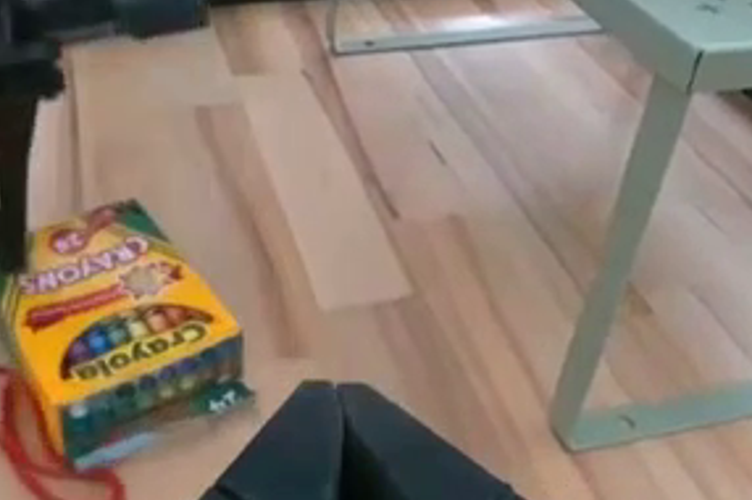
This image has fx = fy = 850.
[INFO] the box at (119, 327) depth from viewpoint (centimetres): 30.8
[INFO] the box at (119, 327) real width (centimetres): 7.3
